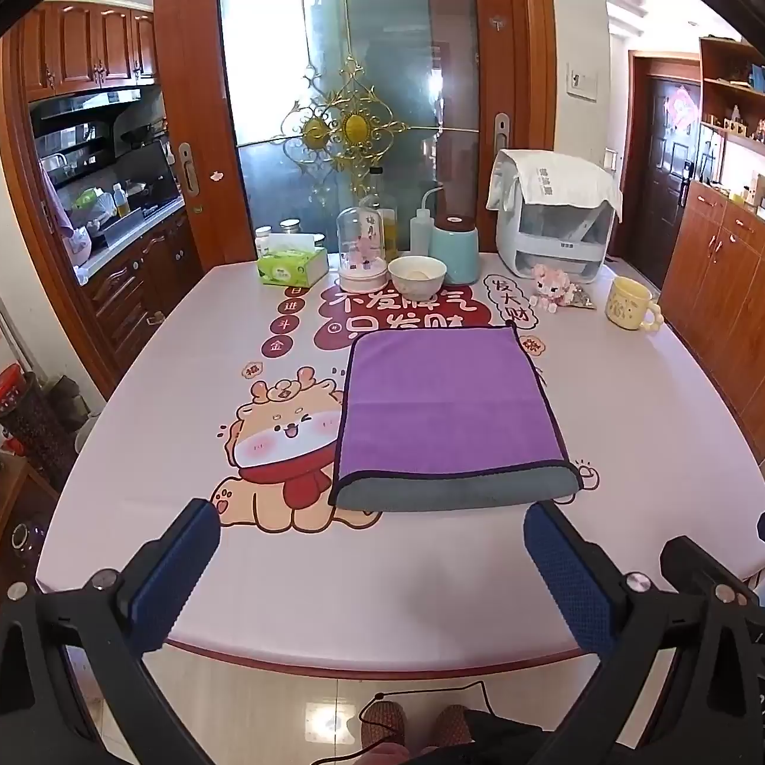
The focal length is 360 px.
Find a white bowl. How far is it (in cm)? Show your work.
Position in the image: (418, 276)
Endpoints: (391, 278), (444, 278)
Size in the image = 444 − 391 = 53 px
Actual size ≈ 9.9 cm
Depth = focal length × actual size / size in the image = 360 × 9.9 / 53 = 67.2 cm
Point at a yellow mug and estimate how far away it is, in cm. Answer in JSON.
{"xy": [630, 304], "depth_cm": 56.9}
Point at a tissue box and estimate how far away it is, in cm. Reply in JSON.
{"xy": [292, 266], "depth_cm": 72.9}
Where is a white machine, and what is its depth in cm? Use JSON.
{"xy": [553, 222], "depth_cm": 65.6}
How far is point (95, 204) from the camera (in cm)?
119.5
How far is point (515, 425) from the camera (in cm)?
45.5
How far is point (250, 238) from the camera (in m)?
0.874
